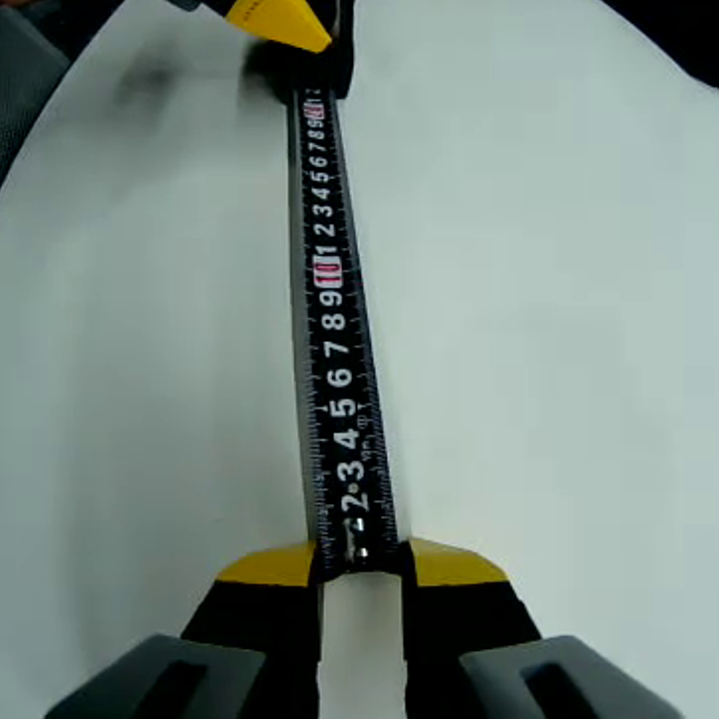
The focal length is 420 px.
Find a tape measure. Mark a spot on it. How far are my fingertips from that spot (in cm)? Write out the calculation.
Where the fingertips would meet: pixel (361, 537), depth ≈ 12.5 cm
Tape measure: pixel (344, 443), depth ≈ 12.8 cm
Forward = object depth - fingertip depth = 12.8 - 12.5 = 0.3 cm
Right of the fingertips ≈ -0.5 cm
Down from the fingertips ≈ -3.1 cm
Distance = sqrt(forward^2 + right^2 + down^2) = sqrt(0.3^2 + (-0.5)^2 + (-3.1)^2) = 3.2 cm
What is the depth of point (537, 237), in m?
0.17
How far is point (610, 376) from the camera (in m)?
0.15
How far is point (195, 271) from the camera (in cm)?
16.5
